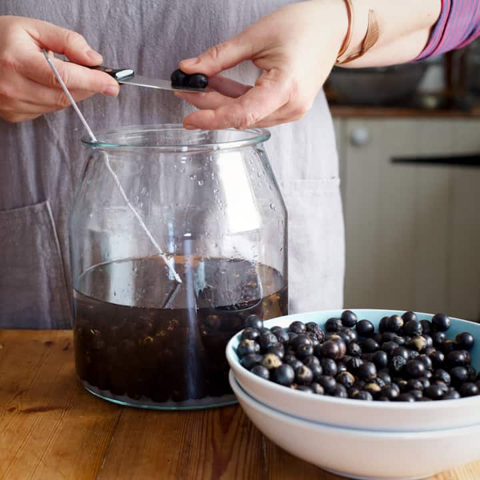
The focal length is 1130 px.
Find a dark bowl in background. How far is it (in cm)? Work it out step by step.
Position in the image: (376, 84)
Edge pixels: (331, 88), (423, 77)
Apparent span = √((423 - 331)² + (88 - 77)²) = 93 px
Real span ≈ 20.4 cm
Distance from the camera = focal length × real span / apparent span = 1130 × 20.4 / 93 = 247.9 cm
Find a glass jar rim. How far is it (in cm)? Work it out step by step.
Position in the image: (176, 146)
Edge pixels: (81, 139), (269, 137)
Apparent span = √((269 - 81)² + (139 - 137)²) = 188 px
Real span ≈ 17.2 cm
Distance from the camera = focal length × real span / apparent span = 1130 × 17.2 / 188 = 103.4 cm
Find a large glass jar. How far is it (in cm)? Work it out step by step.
Position in the image: (162, 243)
Edge pixels: (144, 407), (200, 131)
Apparent span = √((200 - 144)² + (407 - 131)²) = 282 px
Real span ≈ 25.9 cm
Distance from the camera = focal length × real span / apparent span = 1130 × 25.9 / 282 = 103.8 cm
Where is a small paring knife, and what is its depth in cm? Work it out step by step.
Position in the image: (143, 80)
Edge pixels: (91, 68), (207, 91)
Apparent span = √((207 - 91)² + (91 - 68)²) = 118 px
Real span ≈ 11.0 cm
Distance from the camera = focal length × real span / apparent span = 1130 × 11.0 / 118 = 105.3 cm
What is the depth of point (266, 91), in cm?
102.9
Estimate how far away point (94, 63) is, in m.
1.091
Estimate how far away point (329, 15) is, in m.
1.124
